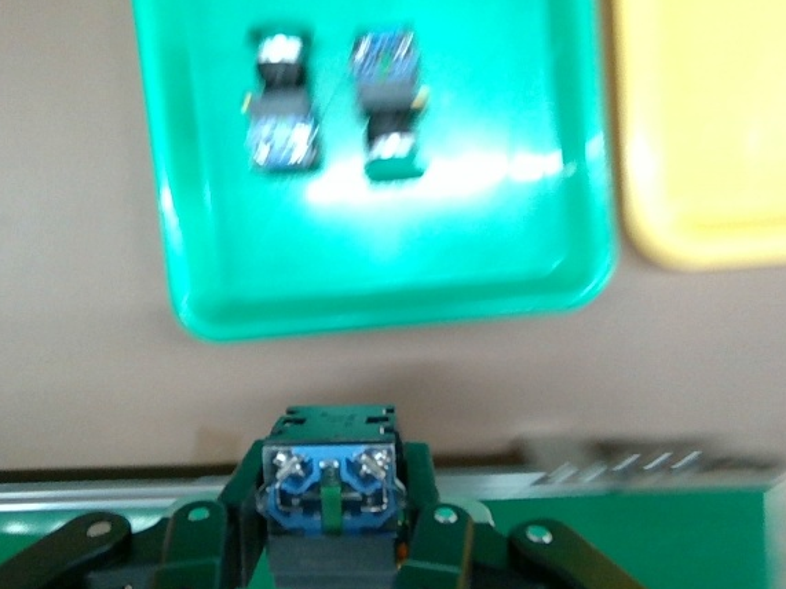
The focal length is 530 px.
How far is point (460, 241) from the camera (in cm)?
31.7
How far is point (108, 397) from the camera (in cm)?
34.5
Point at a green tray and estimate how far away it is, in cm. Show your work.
Pixel: (504, 230)
Opposite edges: (152, 145), (604, 112)
Size in pixels = sqrt((604 - 152)^2 + (145 - 112)^2) = 453 px
Actual size: about 25.1 cm
Distance from the camera = focal length * actual size / size in pixels = 530 * 25.1 / 453 = 29.4 cm
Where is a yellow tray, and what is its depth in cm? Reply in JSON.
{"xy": [715, 22], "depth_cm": 29.7}
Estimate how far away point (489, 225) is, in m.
0.315
